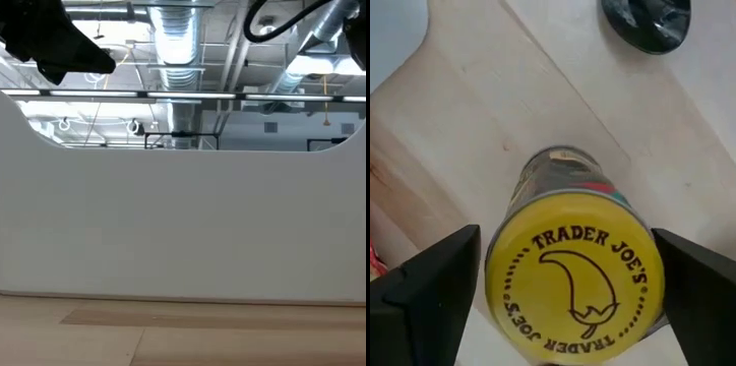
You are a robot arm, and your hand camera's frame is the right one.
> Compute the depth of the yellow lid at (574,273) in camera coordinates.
8.2 centimeters
